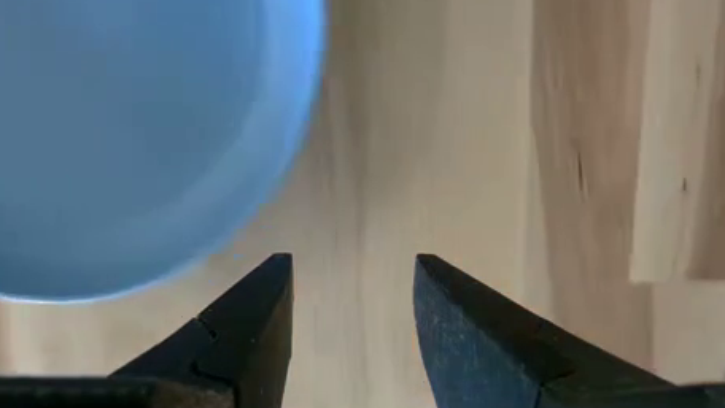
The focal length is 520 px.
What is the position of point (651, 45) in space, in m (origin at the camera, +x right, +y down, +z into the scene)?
(0.110, -0.061, 0.205)

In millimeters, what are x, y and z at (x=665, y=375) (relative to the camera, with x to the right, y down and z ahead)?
(131, 75, 238)

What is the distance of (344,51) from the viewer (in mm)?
198

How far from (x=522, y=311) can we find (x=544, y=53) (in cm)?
15.0

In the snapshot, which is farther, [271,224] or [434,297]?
[271,224]

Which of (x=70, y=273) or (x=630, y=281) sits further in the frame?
(x=630, y=281)

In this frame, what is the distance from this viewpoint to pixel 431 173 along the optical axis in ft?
0.691

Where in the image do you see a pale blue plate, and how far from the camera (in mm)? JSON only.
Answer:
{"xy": [40, 73], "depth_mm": 186}

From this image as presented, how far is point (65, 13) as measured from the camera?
182 millimetres

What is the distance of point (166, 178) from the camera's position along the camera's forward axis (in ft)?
0.628

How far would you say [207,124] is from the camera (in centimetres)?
19.1

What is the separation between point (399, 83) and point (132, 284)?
0.412 feet

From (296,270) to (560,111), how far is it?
12.4 cm

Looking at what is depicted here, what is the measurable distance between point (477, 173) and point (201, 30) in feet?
0.398

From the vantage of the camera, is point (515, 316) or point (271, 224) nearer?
point (515, 316)

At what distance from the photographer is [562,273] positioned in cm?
22.4

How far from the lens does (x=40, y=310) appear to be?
0.697ft

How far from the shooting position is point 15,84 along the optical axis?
0.609 feet
